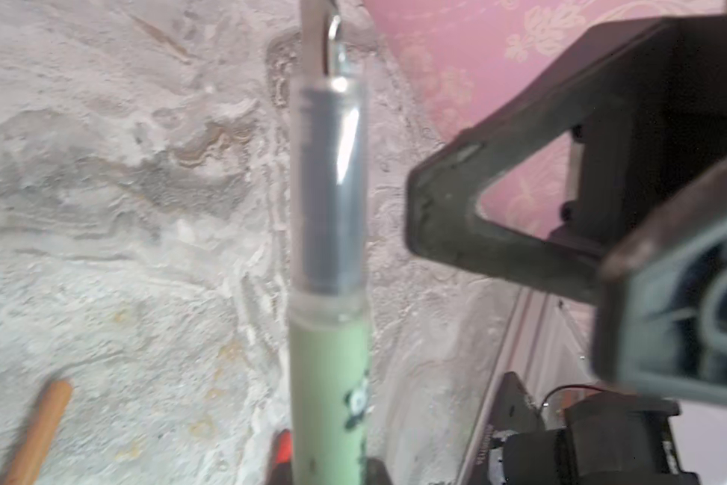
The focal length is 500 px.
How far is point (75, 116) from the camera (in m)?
0.296
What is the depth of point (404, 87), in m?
0.610
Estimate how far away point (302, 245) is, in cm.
6.4
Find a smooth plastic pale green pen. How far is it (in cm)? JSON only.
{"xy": [330, 329], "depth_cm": 6.6}
